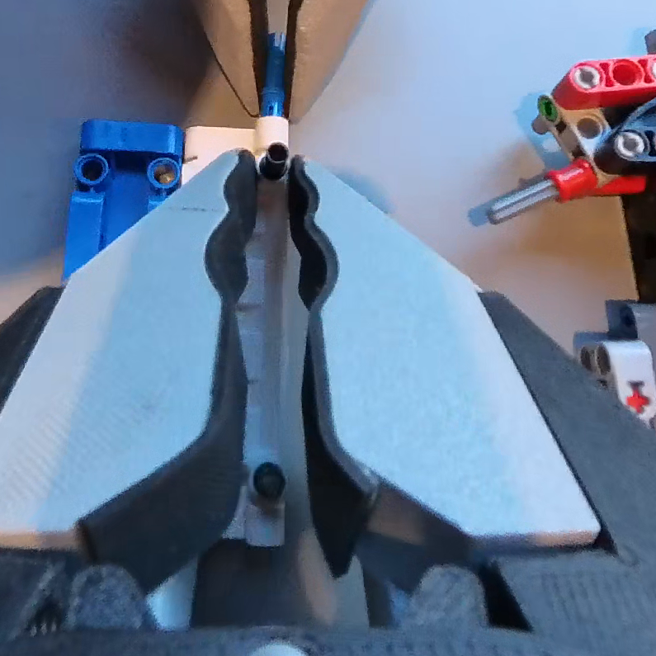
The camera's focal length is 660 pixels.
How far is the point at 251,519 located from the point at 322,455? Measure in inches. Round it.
3 in
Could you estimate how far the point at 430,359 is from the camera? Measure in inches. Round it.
3 in
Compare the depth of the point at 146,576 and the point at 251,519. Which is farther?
the point at 251,519
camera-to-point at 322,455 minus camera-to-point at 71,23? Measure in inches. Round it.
-3 in
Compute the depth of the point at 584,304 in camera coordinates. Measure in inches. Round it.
6 in
